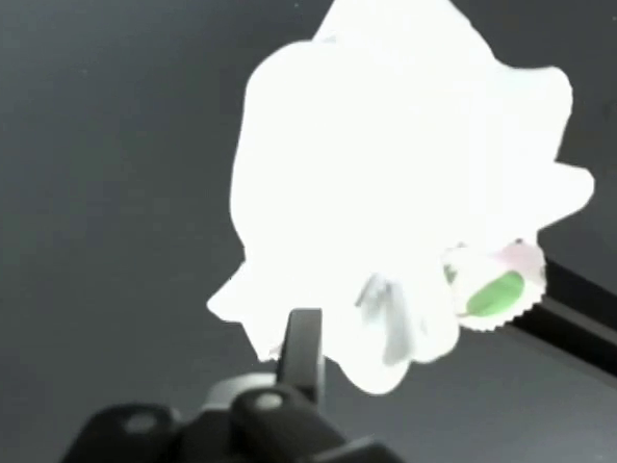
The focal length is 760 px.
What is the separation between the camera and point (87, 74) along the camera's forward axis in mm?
439

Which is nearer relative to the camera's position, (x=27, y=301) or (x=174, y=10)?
(x=174, y=10)

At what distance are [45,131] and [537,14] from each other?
28.7 cm

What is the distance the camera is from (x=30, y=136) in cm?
46.1

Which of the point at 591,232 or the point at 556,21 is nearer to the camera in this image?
the point at 556,21

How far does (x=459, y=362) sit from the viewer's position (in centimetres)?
53.9

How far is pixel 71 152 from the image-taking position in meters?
0.465

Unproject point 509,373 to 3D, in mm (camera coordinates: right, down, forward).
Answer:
(146, 103, 542)

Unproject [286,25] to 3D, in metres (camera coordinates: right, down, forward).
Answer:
(-0.011, -0.111, 0.418)

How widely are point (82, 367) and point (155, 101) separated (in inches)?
8.50

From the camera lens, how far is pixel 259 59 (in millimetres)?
429

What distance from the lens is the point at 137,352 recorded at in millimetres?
543

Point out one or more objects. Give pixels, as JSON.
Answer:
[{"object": "black bar", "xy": [591, 329]}, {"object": "cloth", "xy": [393, 151]}]

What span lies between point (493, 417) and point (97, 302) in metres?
0.300

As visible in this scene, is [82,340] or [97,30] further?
[82,340]

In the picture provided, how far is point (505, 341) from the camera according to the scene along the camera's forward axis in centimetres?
52.7

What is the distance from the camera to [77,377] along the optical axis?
558 millimetres

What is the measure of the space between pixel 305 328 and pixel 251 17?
0.992ft
